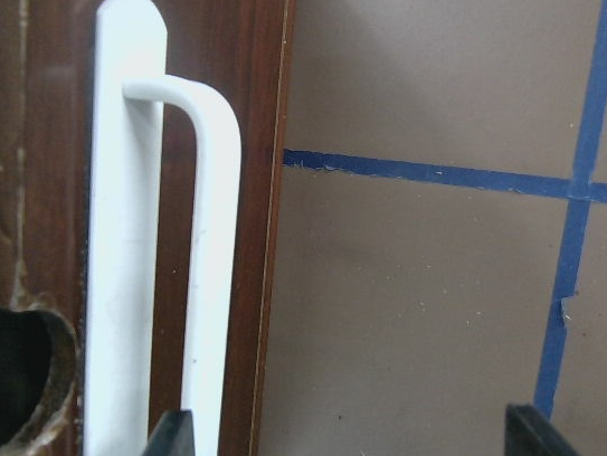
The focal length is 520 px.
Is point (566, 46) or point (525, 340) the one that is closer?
point (566, 46)

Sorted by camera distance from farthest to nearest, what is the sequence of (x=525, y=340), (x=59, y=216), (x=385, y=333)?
(x=385, y=333), (x=525, y=340), (x=59, y=216)

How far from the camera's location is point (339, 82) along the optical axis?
286 mm

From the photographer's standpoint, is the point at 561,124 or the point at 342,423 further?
the point at 342,423

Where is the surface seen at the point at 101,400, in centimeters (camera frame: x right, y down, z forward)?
(-5.9, 5.1, 15.3)

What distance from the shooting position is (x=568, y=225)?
0.26m

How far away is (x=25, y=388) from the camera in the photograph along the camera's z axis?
14.2cm

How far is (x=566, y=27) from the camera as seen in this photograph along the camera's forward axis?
9.62 inches

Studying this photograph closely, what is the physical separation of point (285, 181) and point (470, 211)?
4.17 inches

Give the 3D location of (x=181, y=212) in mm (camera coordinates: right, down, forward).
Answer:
(-43, -5, 184)

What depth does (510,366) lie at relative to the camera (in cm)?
27.3

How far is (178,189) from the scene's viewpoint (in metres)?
0.18

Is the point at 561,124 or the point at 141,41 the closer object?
the point at 141,41

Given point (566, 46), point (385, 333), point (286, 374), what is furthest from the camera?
point (286, 374)

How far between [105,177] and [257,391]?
8.36 inches

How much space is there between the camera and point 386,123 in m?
0.28

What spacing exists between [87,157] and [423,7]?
0.20 metres

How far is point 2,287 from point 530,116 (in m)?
0.24

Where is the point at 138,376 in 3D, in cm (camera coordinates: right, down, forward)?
(-5.2, 4.7, 16.3)

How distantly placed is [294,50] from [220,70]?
0.09m

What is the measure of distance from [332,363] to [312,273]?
0.06m

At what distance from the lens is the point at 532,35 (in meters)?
0.25

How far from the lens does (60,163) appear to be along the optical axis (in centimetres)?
13.1
